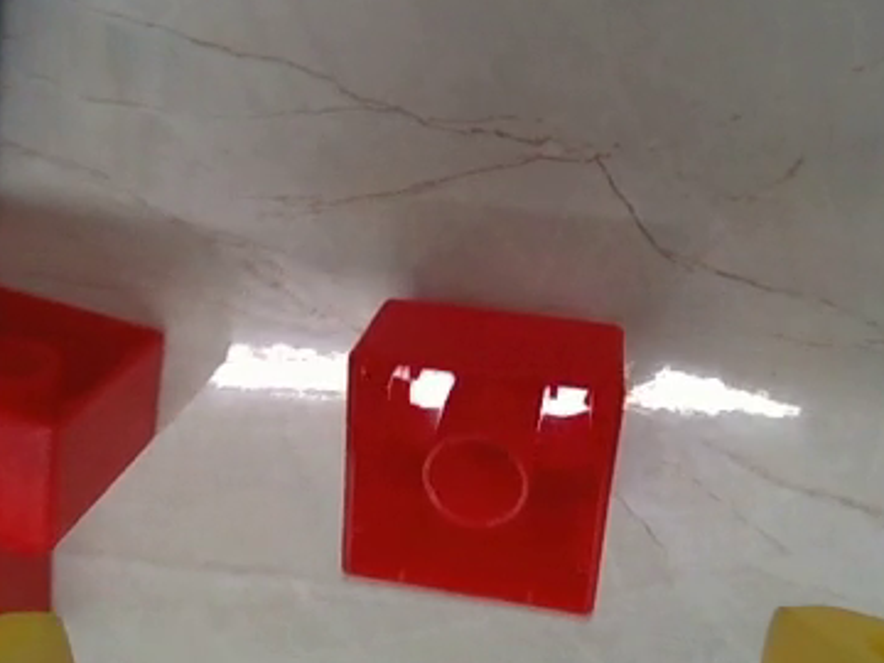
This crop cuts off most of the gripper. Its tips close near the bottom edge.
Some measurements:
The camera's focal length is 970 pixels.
Operator: What 3D move, in the hand's own frame, puts the fingertips on the small red brick at (484,453)? Round it.
Robot: 1 centimeter to the right, 1 centimeter up, 3 centimeters forward
